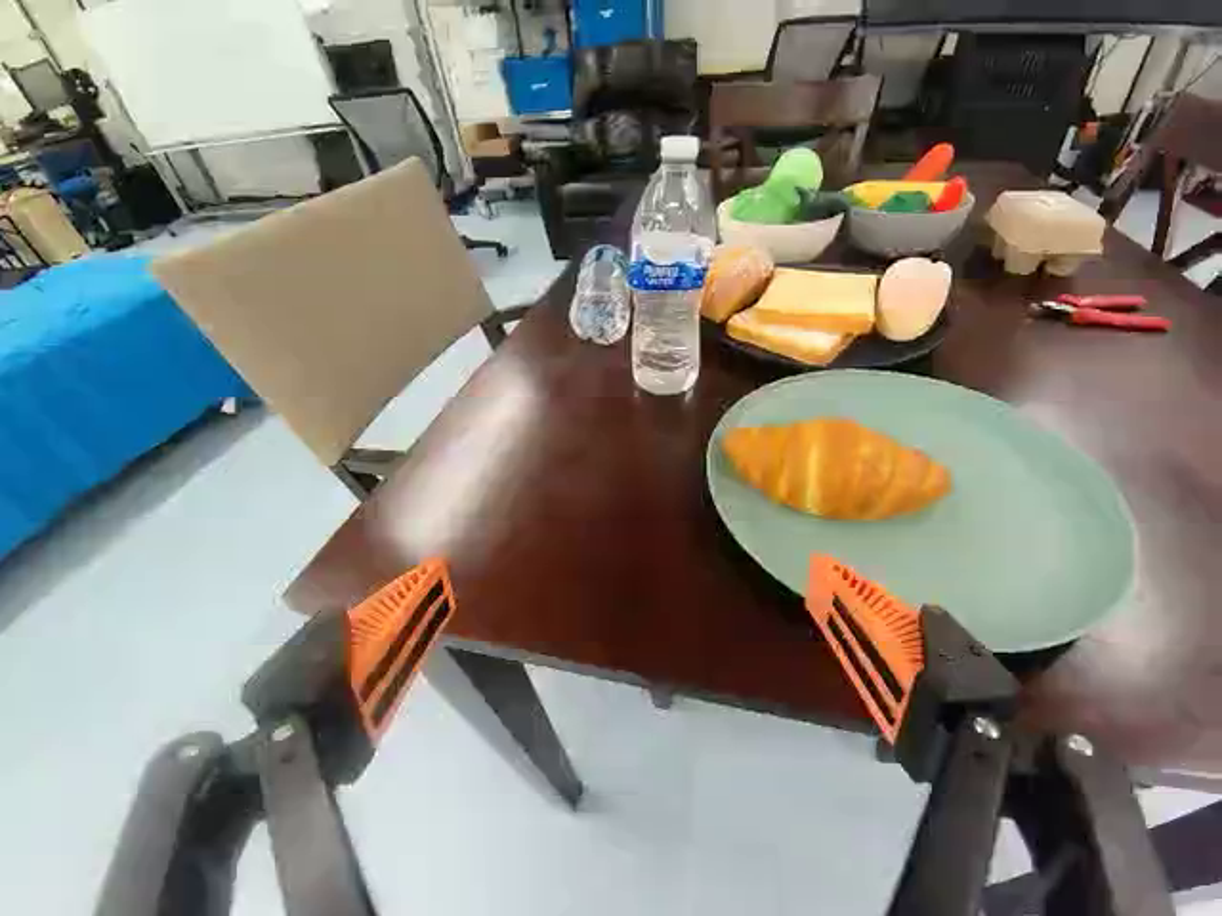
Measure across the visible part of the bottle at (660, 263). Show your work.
Physical span ≈ 6.1 cm
Endpoints: (631, 261), (707, 268)
Span in the image = sqrt((707 - 631)^2 + (268 - 261)^2) = 76 px
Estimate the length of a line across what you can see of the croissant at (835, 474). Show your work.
Physical span ≈ 6.5 cm
Endpoints: (833, 518), (838, 419)
Span in the image = sqrt((838 - 833)^2 + (518 - 419)^2) = 99 px
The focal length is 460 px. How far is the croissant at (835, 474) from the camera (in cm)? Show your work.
Depth = focal length * physical span / span in the image = 460 * 6.5 / 99 = 30.2 cm
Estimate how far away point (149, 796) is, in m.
0.091
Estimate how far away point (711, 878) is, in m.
0.693
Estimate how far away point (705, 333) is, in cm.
50.8
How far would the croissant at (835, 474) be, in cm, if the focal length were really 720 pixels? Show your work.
Depth = focal length * physical span / span in the image = 720 * 6.5 / 99 = 47.3 cm
